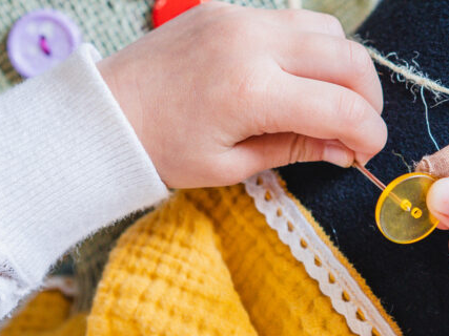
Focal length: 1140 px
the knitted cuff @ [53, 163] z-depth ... 37.8 cm
